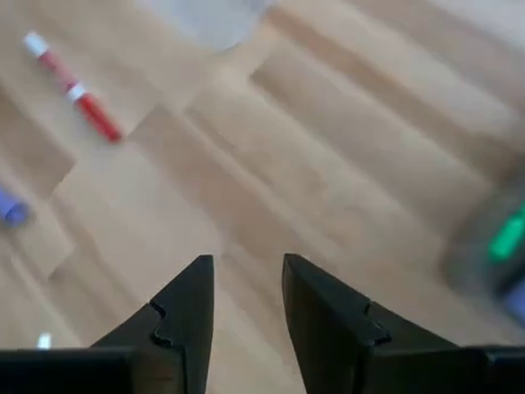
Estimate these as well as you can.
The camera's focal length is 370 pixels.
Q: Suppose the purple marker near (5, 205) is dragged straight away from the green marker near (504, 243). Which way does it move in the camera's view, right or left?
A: left
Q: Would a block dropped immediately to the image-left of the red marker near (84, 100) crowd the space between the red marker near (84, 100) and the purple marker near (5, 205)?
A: yes
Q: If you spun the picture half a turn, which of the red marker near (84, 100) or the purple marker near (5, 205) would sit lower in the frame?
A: the red marker
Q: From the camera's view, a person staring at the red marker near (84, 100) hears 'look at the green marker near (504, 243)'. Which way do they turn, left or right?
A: right
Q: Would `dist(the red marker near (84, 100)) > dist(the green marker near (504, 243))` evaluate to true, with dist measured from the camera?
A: yes
